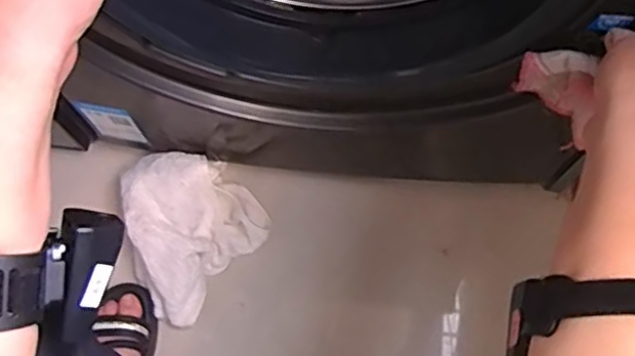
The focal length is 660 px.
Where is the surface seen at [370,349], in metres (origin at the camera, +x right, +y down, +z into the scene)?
(0.073, 0.236, 0.901)

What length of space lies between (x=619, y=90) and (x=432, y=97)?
0.260 meters

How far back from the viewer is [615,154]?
14.63 inches

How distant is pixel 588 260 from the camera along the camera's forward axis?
0.350m

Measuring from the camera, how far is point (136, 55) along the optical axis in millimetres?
614

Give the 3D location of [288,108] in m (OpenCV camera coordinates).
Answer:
(-0.031, -0.073, 0.695)

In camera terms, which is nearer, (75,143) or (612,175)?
(612,175)

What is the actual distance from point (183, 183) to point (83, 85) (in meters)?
0.162

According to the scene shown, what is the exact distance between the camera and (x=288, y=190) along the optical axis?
905 millimetres

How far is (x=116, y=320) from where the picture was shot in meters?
0.804

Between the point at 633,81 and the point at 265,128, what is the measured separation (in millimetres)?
555

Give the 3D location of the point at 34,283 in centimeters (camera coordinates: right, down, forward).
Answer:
(-13.6, 5.1, 31.4)

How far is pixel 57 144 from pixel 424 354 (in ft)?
1.843

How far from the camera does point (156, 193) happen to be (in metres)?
0.811

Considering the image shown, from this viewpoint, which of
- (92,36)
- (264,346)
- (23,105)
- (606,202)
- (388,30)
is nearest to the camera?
(23,105)

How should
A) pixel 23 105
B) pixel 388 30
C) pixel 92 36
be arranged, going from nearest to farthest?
pixel 23 105, pixel 92 36, pixel 388 30

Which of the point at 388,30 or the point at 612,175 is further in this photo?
the point at 388,30

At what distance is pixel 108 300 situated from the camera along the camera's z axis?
0.820 m

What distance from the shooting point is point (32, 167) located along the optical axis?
1.030 feet

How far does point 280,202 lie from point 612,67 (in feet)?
1.842

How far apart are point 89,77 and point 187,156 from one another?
15.1 cm

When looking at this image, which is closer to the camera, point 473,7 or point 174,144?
point 473,7

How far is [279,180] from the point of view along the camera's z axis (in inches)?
35.53
